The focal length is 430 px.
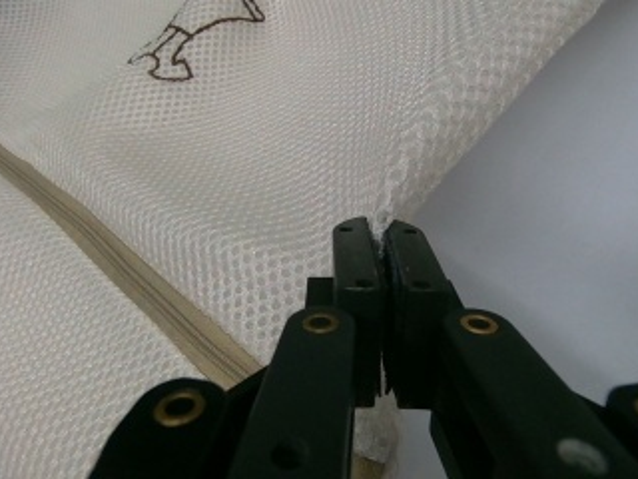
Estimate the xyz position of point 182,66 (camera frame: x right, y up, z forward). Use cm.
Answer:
(-7.1, 9.0, 22.9)

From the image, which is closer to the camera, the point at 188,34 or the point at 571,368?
the point at 571,368

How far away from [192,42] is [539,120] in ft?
0.58

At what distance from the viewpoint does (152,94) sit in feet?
0.74

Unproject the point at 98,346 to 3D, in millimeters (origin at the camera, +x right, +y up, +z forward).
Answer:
(-84, -41, 167)

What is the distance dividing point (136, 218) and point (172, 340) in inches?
2.31

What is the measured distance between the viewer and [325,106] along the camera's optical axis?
19.4cm

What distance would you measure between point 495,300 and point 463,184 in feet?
0.15

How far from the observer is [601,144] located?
6.13 inches

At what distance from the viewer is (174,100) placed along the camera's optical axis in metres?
0.22

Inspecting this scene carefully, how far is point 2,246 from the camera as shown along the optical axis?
204mm

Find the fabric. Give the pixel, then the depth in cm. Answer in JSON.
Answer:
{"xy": [393, 188], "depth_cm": 11.8}

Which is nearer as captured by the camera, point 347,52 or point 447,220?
point 447,220

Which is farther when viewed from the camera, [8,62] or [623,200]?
[8,62]

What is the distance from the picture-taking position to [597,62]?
174 millimetres

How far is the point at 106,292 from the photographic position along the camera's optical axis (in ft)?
0.58

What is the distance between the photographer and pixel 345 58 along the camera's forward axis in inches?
7.81

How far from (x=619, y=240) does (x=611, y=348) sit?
1.46 inches
